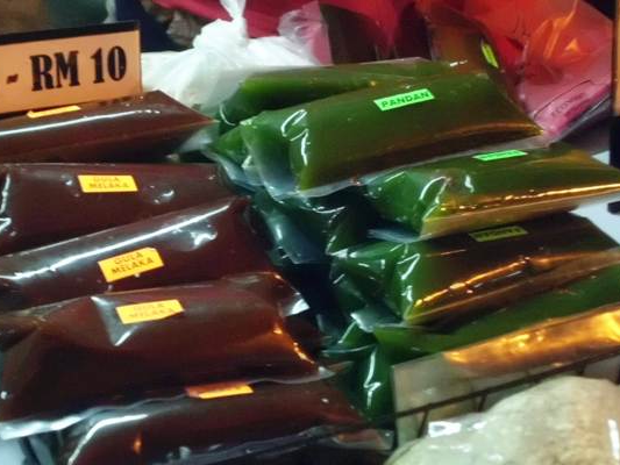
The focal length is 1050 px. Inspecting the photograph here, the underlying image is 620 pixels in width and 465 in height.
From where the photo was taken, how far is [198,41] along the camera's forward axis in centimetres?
102

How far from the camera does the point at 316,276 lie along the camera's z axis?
78 cm

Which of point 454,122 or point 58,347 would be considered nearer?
point 58,347

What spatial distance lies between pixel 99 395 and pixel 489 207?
28 centimetres

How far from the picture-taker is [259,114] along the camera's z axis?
804 mm

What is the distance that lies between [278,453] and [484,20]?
0.75 m

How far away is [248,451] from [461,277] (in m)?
0.19

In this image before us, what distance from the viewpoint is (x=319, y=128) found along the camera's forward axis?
738 mm

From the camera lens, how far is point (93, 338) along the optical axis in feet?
2.00

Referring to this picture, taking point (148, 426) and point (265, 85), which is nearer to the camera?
point (148, 426)

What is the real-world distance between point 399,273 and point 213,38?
42 centimetres

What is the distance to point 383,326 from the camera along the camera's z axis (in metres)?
0.67

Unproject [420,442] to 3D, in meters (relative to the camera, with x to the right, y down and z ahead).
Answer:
(0.06, 0.12, 0.59)

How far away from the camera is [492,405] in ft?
2.09

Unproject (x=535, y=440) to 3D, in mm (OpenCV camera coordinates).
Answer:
(116, 107, 541)

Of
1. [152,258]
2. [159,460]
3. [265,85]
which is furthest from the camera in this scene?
[265,85]

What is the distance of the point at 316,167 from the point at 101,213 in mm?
156

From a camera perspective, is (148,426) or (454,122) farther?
(454,122)

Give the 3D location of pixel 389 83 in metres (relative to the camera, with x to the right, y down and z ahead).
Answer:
(0.06, -0.12, 0.82)

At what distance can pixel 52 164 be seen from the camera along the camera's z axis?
756 mm

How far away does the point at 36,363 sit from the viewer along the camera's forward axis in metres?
0.60

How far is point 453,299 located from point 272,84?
0.80ft

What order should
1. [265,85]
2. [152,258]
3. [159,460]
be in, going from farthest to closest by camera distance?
[265,85] > [152,258] > [159,460]
